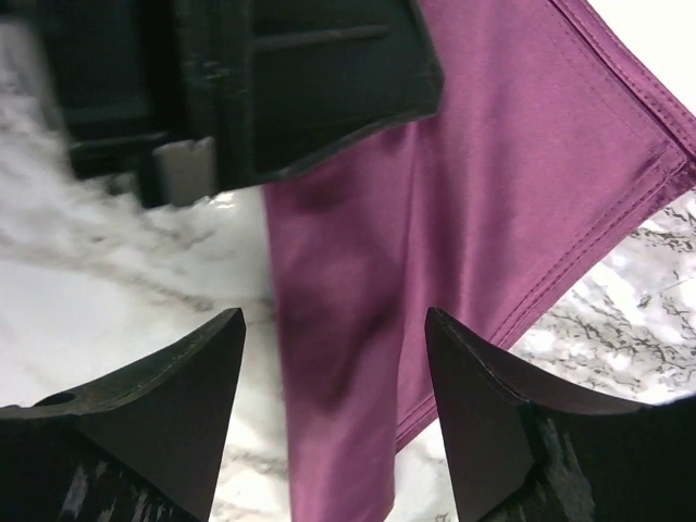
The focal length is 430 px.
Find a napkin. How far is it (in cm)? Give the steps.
Position in the image: (489, 163)
Endpoints: (284, 386), (613, 33)
Apparent span = sqrt((613 - 284)^2 + (386 - 33)^2) = 483 px
True span: about 17.8 cm
Depth = focal length * true span / apparent span = 430 * 17.8 / 483 = 15.8 cm
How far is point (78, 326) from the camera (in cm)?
17.2
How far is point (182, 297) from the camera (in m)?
0.17
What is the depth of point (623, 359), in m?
0.19
